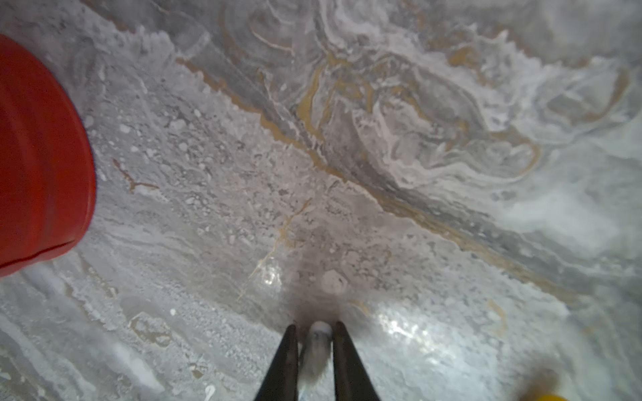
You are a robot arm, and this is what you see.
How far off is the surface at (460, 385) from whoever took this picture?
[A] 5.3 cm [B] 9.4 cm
B

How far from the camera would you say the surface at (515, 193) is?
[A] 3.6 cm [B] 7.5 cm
B

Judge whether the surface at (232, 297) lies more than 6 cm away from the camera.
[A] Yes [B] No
A

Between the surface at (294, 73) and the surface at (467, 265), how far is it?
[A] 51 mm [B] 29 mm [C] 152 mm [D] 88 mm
D

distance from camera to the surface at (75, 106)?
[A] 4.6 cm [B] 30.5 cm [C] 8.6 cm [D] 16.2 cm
C

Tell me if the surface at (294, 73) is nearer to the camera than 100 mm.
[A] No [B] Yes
B

